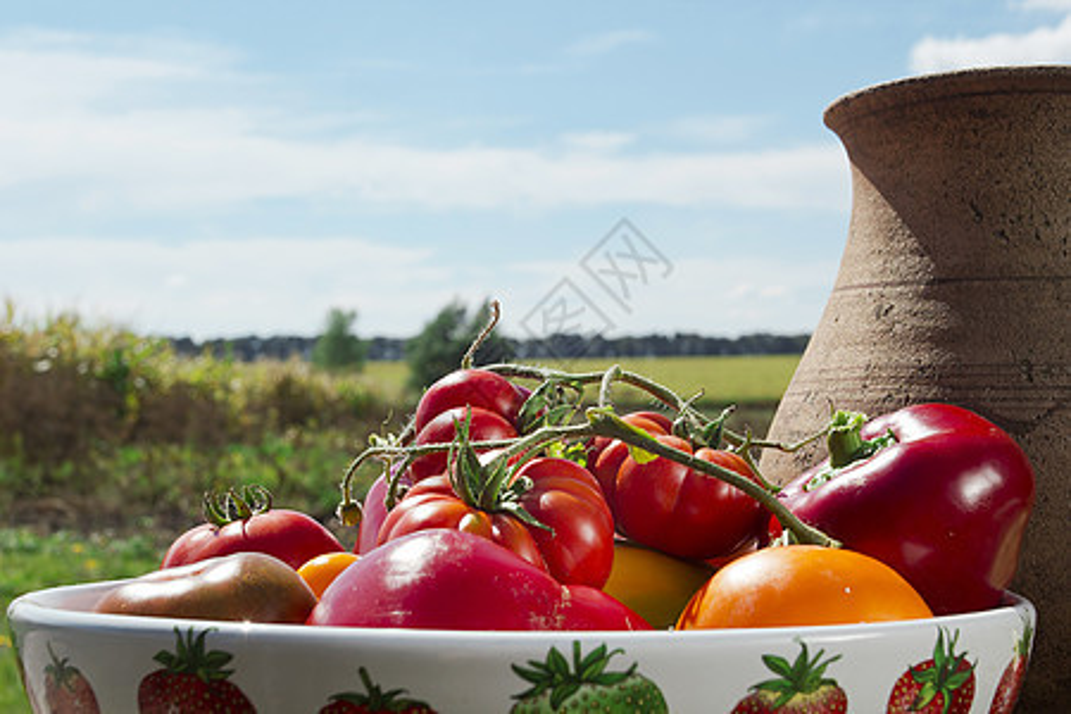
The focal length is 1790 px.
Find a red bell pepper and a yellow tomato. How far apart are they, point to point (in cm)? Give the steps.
Red bell pepper: pixel (924, 500), depth ≈ 53.1 cm
Yellow tomato: pixel (803, 591), depth ≈ 47.4 cm
Offset across the image ≈ 4.9 cm
Depth offset = 53.1 - 47.4 = 5.7 cm
Total distance = √(offset across the image² + depth offset²) = √(4.9² + 5.7²) = 7.5 cm
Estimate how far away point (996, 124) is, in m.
0.668
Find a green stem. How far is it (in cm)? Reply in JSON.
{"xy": [710, 470], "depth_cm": 50.7}
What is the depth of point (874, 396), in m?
0.661
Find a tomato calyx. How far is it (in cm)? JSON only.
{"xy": [489, 479], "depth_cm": 50.3}
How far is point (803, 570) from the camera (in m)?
0.479
